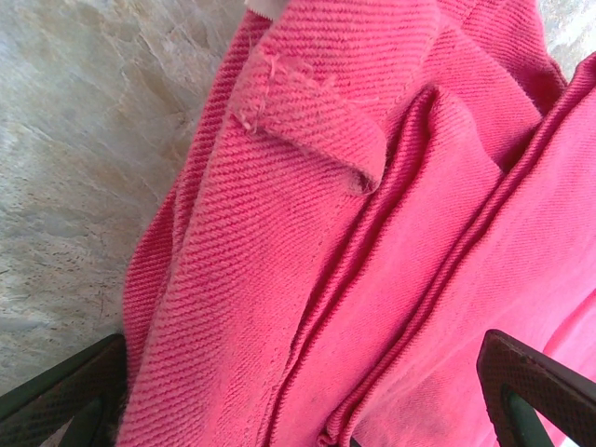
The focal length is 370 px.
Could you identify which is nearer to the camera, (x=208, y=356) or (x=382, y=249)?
(x=208, y=356)

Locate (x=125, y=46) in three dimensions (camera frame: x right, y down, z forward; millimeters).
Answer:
(-34, -36, 72)

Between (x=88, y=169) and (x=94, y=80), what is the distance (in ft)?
0.06

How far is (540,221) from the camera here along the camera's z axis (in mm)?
133

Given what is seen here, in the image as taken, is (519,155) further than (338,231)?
Yes

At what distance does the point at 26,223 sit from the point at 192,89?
0.146ft

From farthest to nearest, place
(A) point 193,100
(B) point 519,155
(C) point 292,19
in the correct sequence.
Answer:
1. (B) point 519,155
2. (A) point 193,100
3. (C) point 292,19

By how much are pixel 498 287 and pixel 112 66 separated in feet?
0.47

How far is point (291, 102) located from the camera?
0.06 m

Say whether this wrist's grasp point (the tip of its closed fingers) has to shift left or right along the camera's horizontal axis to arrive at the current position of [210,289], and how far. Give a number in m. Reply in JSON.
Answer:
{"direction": "left", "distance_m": 0.018}

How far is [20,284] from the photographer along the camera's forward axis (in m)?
0.08

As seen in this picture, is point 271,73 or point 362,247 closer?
point 271,73

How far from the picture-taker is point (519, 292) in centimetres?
14.8

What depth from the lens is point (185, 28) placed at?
3.02 inches

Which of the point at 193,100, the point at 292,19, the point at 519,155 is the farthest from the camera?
the point at 519,155

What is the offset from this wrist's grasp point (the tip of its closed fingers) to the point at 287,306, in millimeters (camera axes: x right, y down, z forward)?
(-4, -15, -12)

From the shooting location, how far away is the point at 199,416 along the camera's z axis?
7.6cm

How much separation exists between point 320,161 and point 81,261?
5.8cm

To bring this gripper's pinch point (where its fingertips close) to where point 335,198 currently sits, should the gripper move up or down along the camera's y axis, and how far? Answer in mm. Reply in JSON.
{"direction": "up", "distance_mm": 39}

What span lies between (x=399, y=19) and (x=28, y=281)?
0.09 meters

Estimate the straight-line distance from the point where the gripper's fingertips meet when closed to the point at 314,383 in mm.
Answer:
19

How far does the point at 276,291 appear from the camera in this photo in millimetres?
79

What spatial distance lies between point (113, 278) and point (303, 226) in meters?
0.05

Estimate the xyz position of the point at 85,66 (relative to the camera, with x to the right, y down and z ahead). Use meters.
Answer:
(-0.041, -0.031, 0.069)

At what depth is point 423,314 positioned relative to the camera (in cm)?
12.1

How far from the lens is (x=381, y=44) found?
69 mm

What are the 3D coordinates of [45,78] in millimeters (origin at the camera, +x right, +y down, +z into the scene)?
(-47, -27, 67)
